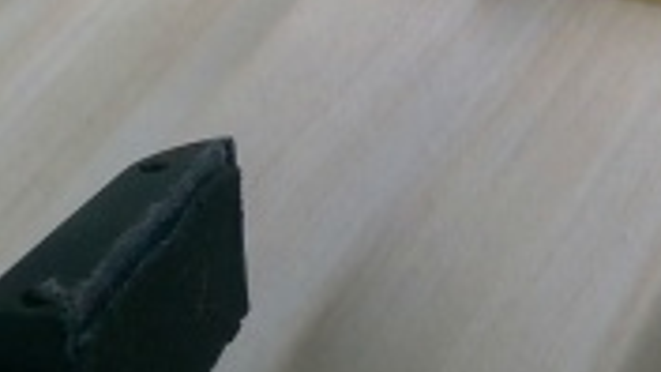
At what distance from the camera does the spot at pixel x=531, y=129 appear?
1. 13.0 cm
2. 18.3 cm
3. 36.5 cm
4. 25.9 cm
1
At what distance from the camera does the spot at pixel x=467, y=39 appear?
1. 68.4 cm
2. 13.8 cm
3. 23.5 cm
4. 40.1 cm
2
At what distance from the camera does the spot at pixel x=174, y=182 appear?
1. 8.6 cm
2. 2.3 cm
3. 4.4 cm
1
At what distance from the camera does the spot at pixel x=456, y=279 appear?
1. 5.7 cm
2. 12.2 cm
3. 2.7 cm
2
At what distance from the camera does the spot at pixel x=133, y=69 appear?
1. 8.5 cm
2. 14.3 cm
2
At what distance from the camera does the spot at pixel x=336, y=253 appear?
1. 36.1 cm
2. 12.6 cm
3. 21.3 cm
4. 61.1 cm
2
